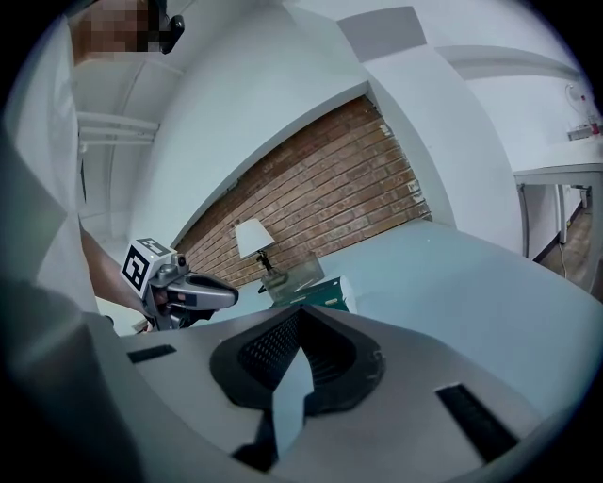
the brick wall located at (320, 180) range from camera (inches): 27.8
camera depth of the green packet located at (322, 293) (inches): 8.7
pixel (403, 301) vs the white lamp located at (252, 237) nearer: pixel (403, 301)
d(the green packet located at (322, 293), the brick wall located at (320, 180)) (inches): 24.7
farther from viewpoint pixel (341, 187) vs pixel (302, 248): pixel (302, 248)
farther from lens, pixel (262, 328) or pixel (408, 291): pixel (408, 291)
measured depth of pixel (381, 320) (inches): 8.1
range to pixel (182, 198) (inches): 37.5
